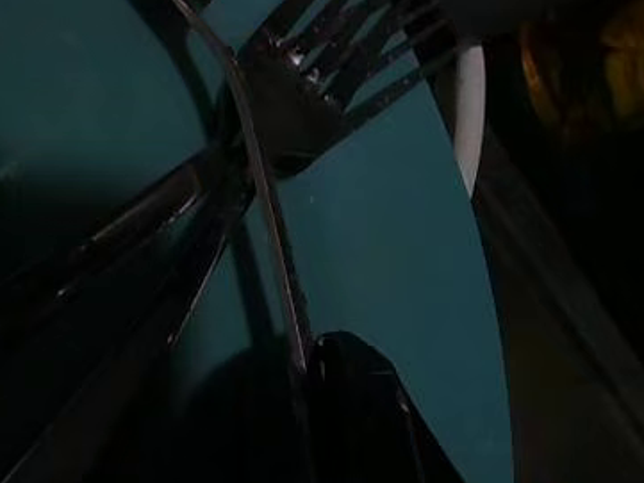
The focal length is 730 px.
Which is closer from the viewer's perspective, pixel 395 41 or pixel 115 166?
pixel 115 166

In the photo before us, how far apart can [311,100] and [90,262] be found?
6.4cm

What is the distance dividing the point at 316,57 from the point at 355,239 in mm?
37

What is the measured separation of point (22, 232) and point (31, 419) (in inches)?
1.12

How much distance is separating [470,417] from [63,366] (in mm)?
91

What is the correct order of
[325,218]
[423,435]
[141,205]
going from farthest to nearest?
[325,218], [141,205], [423,435]

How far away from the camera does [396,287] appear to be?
151 mm

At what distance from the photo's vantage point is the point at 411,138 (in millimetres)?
161

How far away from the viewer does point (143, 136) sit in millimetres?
113

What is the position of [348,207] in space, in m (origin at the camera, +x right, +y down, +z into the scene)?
(0.005, -0.007, 0.148)

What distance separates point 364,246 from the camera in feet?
0.49

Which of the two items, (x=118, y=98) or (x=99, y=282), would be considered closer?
(x=99, y=282)

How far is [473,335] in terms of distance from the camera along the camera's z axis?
15.6 centimetres

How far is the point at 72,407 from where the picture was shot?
0.08m

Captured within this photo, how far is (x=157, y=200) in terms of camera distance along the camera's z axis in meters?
0.11

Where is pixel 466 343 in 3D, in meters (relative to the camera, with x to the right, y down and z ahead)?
(0.030, 0.021, 0.154)

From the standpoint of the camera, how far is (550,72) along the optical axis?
318 mm

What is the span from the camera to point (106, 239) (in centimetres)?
9.6

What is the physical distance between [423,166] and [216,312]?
7.1 cm

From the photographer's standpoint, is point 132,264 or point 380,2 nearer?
point 132,264

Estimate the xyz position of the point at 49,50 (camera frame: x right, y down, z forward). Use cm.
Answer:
(-4.0, -2.8, 10.5)

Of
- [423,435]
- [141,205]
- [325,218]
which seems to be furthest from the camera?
[325,218]

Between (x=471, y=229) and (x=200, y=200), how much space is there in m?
0.07
